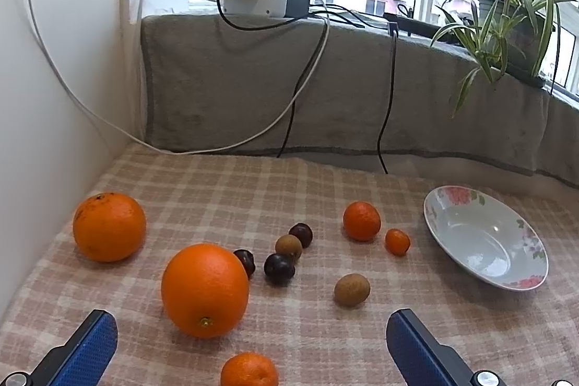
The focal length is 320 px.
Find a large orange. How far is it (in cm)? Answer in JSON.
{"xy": [205, 287], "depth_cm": 20.0}
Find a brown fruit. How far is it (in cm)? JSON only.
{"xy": [353, 287], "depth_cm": 24.9}
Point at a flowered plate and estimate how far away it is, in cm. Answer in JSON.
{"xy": [477, 231], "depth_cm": 33.5}
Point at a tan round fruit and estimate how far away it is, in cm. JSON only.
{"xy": [289, 245], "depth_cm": 29.1}
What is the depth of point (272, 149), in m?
0.47
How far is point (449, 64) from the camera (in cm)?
34.8
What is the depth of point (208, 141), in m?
0.47
